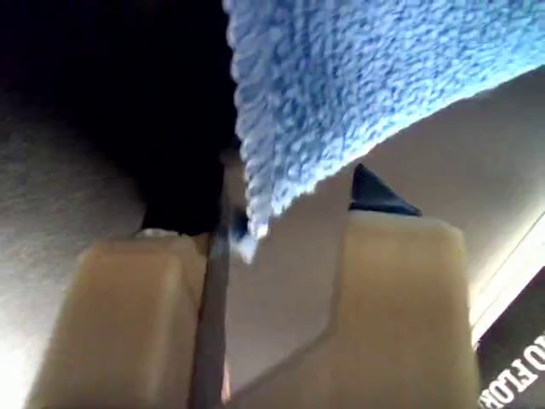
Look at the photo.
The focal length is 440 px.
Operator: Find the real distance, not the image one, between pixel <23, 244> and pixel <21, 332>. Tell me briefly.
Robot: A string stretched from pixel <23, 244> to pixel <21, 332> would measure 4.3 centimetres.
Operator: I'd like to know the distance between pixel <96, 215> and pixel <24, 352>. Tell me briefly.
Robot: In the real scene, pixel <96, 215> and pixel <24, 352> are separated by 6.9 centimetres, point to point.
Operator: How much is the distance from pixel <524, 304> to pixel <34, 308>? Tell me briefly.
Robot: As the crow flies, pixel <524, 304> to pixel <34, 308> is 47.6 centimetres.
